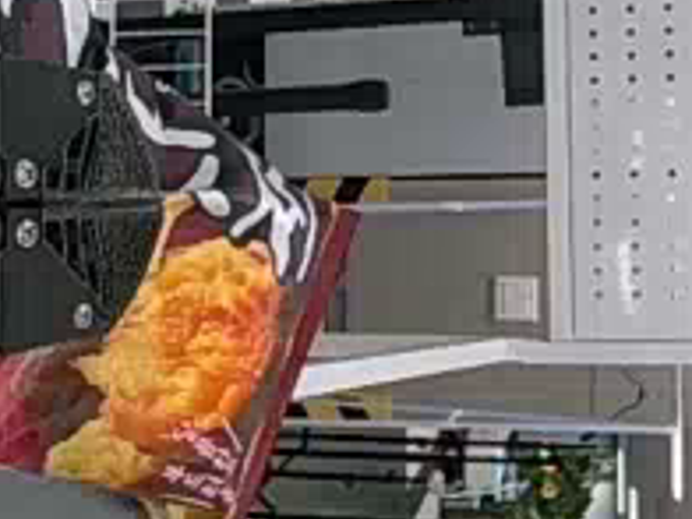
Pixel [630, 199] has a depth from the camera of forty-nine centimetres.
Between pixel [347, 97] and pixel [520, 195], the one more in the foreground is pixel [347, 97].
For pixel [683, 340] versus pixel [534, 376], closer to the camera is pixel [683, 340].
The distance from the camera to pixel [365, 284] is two hundred twenty-seven centimetres.
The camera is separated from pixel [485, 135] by two hundred nineteen centimetres.
